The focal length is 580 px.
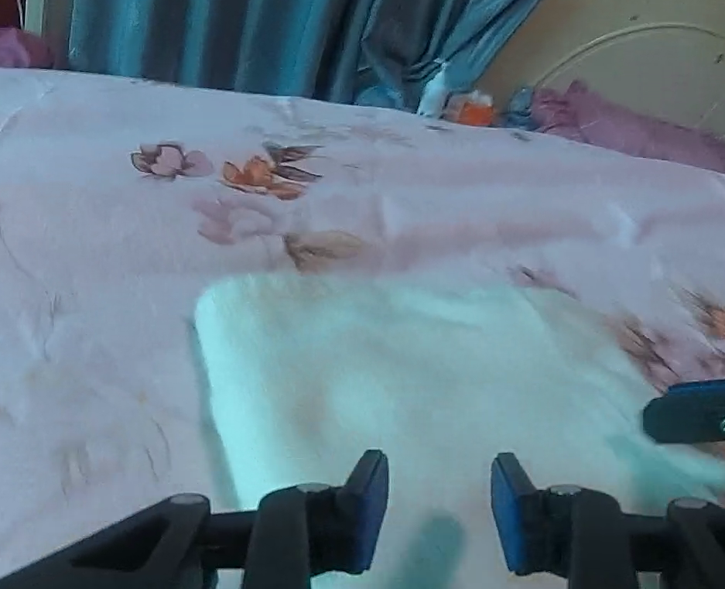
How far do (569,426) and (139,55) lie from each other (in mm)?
1428

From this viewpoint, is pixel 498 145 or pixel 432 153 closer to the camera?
pixel 432 153

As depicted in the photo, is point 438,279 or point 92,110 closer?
point 438,279

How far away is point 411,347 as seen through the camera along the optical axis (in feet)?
0.78

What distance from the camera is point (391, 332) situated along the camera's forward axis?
0.811ft

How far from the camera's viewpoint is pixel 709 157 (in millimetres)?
1705

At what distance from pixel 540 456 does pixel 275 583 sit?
15.0cm

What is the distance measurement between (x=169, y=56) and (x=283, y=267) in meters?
1.29

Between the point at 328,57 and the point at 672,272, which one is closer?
the point at 672,272

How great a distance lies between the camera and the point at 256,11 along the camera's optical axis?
1352 millimetres

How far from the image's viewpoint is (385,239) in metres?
0.34

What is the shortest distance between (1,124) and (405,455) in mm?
348

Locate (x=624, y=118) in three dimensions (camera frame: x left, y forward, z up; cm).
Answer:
(-82.9, 167.1, 58.8)

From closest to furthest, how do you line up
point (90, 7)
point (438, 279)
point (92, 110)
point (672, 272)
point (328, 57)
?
point (438, 279) → point (92, 110) → point (672, 272) → point (90, 7) → point (328, 57)

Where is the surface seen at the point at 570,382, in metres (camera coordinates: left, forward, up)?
(-0.091, 0.239, -0.038)

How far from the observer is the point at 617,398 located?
236mm

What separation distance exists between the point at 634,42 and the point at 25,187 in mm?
1840

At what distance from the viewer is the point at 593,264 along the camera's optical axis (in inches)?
15.40

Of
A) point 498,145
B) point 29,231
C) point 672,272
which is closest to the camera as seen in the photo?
point 29,231

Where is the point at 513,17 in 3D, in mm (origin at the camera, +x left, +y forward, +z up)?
(-396, 1439, 781)

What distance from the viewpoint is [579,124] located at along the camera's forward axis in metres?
1.61

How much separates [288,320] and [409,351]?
53 mm

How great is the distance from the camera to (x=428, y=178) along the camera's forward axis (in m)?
0.42
